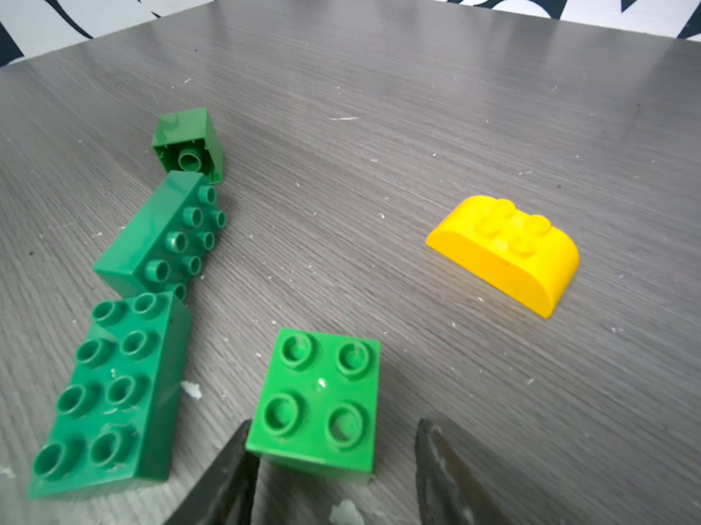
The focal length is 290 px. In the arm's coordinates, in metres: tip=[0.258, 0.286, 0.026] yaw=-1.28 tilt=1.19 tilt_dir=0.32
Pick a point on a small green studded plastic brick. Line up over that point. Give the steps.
Small green studded plastic brick: at (106, 451)
Going straight down, the gripper lands at: (344, 432)
Gap right in the picture ≈ -0.074 m
Gap up in the picture ≈ -0.005 m
Picture right, in the arm's axes = (cos(yaw), sin(yaw)) = (cos(-1.28), sin(-1.28)) = (0.287, -0.958)
Picture up, in the arm's axes = (-sin(yaw), cos(yaw)) = (0.958, 0.287)
Move = gap right × picture right + gap up × picture up = -0.074 × (0.287, -0.958) + (-0.005) × (0.958, 0.287) = (-0.026, 0.069) m
Target = tip + move = (0.258, 0.286) + (-0.026, 0.069) = (0.232, 0.355) m
Distance to move = √((-0.026)² + 0.069²) = 0.074 m
Already lined up (within 0.02 m)? 0.074 ≥ 0.02, so no
